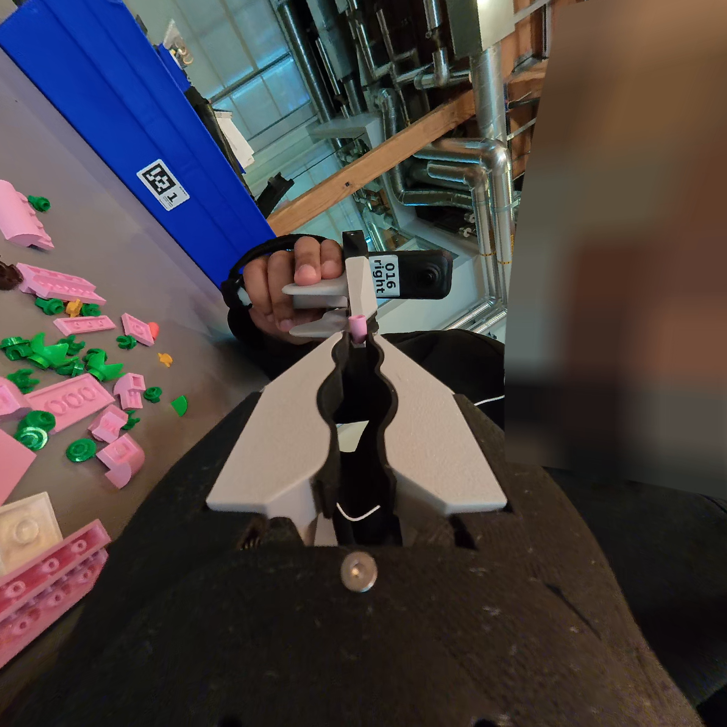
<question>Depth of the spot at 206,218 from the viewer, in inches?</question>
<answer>14.0 inches.</answer>
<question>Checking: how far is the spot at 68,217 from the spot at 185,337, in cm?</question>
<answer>9.7 centimeters.</answer>
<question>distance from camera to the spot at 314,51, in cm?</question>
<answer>460.9 centimeters.</answer>
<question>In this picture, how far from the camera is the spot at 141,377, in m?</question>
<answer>0.148 meters.</answer>
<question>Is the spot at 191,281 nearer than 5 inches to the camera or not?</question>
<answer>No.</answer>
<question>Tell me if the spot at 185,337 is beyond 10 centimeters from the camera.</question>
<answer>Yes.</answer>
